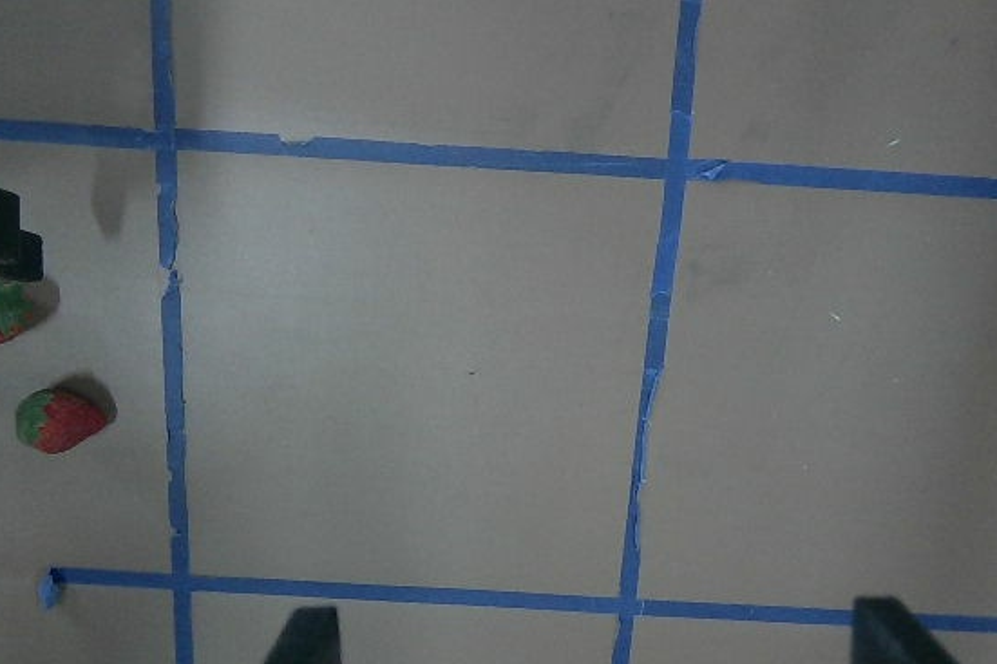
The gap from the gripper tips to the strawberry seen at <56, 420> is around 13.3 in.
